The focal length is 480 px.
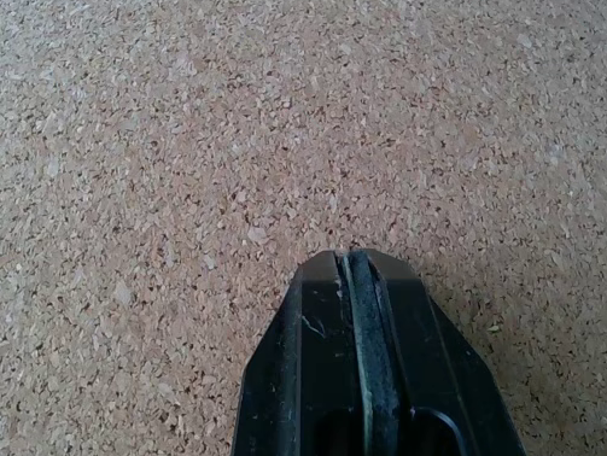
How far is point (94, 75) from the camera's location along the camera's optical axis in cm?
13.0

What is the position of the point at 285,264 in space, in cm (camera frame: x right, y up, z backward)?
(-0.4, -0.8, -10.9)

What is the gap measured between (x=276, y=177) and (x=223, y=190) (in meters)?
0.013

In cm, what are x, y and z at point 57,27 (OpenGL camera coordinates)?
(-7.1, 5.8, -13.6)

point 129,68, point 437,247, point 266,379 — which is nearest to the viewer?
point 266,379

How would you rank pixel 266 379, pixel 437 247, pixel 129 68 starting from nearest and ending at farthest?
pixel 266 379
pixel 437 247
pixel 129 68

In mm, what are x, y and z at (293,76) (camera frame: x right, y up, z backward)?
(-3, 40, -127)

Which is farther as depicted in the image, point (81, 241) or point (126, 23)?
point (126, 23)

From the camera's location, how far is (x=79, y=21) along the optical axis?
0.448 ft

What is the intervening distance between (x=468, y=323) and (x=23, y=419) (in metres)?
0.097

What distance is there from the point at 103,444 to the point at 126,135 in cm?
7.4

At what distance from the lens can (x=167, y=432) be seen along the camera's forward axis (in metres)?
0.098

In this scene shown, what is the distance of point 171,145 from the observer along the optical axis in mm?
121

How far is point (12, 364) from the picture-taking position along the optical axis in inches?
4.09

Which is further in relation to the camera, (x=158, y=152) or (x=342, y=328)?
(x=158, y=152)

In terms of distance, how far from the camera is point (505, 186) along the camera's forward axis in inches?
4.46

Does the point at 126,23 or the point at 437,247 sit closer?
the point at 437,247

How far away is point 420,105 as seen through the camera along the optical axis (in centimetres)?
12.2

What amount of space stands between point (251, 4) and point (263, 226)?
6.8cm

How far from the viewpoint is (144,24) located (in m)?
0.135

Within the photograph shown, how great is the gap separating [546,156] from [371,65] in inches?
1.97

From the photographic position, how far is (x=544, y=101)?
0.121 m

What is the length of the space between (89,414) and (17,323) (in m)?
0.028
